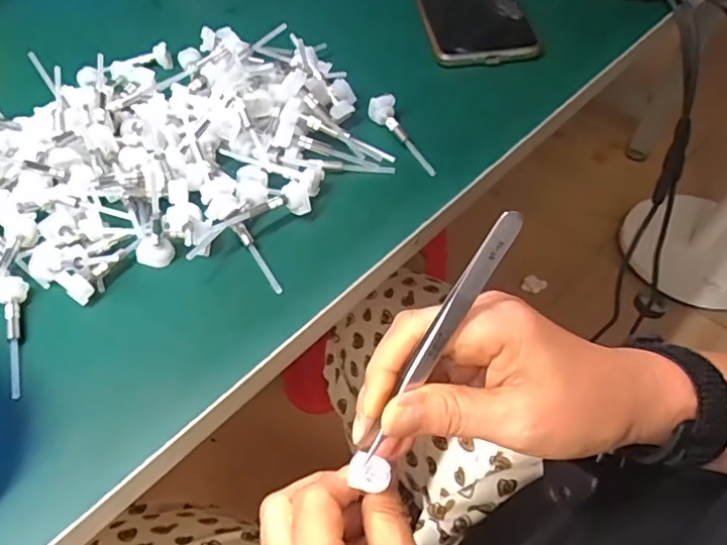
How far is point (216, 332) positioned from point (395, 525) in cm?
12.6

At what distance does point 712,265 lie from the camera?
3.725 ft

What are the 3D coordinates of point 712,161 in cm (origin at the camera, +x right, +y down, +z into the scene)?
(86.2, -27.4, 145.9)

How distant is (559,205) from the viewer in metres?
1.288

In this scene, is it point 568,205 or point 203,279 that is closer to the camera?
point 203,279

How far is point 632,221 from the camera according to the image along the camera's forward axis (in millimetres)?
1184

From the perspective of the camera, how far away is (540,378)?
238 millimetres

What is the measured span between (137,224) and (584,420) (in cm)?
24.2

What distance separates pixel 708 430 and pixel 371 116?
25.7 centimetres

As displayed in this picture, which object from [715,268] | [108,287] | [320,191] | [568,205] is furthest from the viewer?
[568,205]

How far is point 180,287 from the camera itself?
30.3 cm

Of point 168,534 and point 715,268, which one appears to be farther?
point 715,268

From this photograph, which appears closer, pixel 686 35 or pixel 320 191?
pixel 320 191

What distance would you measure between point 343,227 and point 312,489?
14.4cm

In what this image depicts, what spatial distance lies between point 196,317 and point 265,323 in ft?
0.122

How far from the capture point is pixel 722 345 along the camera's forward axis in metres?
1.124

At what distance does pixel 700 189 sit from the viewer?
1.533 meters

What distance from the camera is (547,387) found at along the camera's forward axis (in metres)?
0.237

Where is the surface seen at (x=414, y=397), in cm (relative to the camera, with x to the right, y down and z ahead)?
(2.1, 5.2, 23.8)

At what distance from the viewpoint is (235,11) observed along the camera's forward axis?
0.480 metres

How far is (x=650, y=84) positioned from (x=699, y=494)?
1.088 meters

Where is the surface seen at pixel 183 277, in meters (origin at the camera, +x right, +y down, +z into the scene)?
(-0.099, 0.002, 0.307)

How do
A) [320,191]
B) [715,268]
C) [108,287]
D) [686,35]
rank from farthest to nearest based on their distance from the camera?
[715,268]
[686,35]
[320,191]
[108,287]
